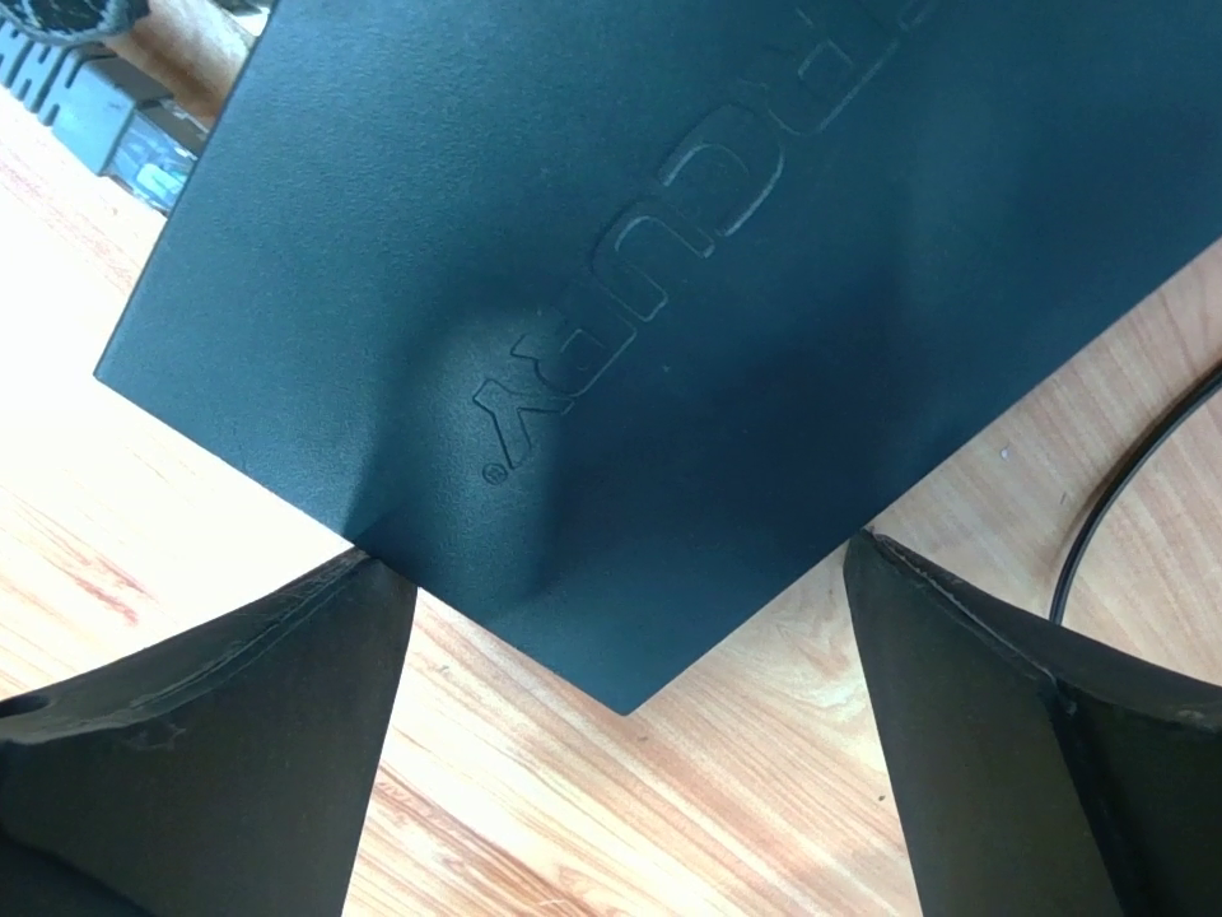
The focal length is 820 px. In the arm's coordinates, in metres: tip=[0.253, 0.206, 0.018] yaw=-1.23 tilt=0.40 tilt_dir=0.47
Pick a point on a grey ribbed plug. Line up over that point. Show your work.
Grey ribbed plug: at (97, 96)
Going straight down, the gripper lands at: (630, 550)
Gap right in the picture ≈ -0.068 m
Gap up in the picture ≈ 0.078 m
Picture right, in the arm's axes = (cos(yaw), sin(yaw)) = (cos(-1.23), sin(-1.23)) = (0.334, -0.942)
Picture up, in the arm's axes = (-sin(yaw), cos(yaw)) = (0.942, 0.334)
Move = gap right * picture right + gap up * picture up = -0.068 * (0.334, -0.942) + 0.078 * (0.942, 0.334) = (0.051, 0.090) m
New position = tip + move = (0.253, 0.206) + (0.051, 0.090) = (0.304, 0.296) m
Length of the move = sqrt(0.051^2 + 0.090^2) = 0.103 m
Lined up before moving (within 0.02 m)? 0.103 >= 0.02, so no
